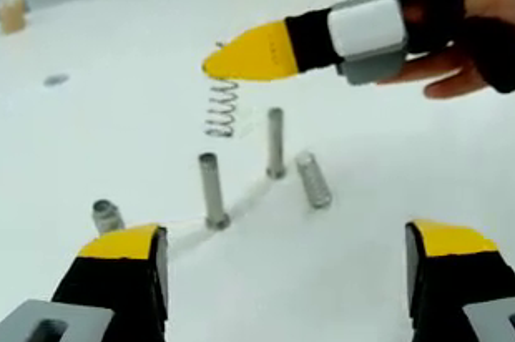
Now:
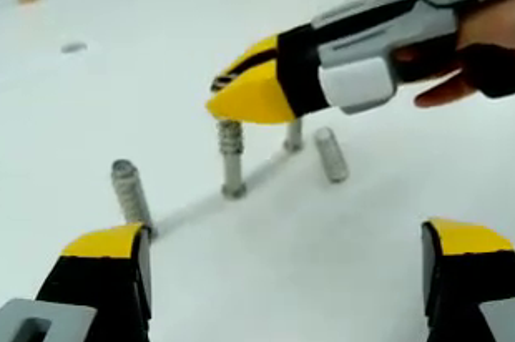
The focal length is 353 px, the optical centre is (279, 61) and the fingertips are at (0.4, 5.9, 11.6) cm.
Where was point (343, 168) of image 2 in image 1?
[325, 193]
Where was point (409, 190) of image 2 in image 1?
[393, 208]
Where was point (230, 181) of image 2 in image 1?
[212, 213]
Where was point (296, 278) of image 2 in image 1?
[283, 303]
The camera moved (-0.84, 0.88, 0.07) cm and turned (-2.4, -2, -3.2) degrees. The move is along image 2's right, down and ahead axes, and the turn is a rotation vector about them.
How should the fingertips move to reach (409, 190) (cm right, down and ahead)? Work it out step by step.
Same point in image 1: (393, 208)
Lens distortion: too large to triangulate
Estimated depth ≈ 23.1 cm
Right of the camera ≈ 9.4 cm
Down from the camera ≈ 9.3 cm
From the fingertips = (right, down, depth) - fingertips = (9.4, 9.3, 23.1) - (0.4, 5.9, 11.6) = (9.0, 3.4, 11.5) cm
Between the fingers? no
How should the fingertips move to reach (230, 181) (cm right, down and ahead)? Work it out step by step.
Same point in image 1: (212, 213)
Lens distortion: too large to triangulate
Estimated depth ≈ 21.9 cm
Right of the camera ≈ -3.2 cm
Down from the camera ≈ 7.8 cm
From the fingertips = (right, down, depth) - fingertips = (-3.2, 7.8, 21.9) - (0.4, 5.9, 11.6) = (-3.6, 1.9, 10.3) cm
Between the fingers? no
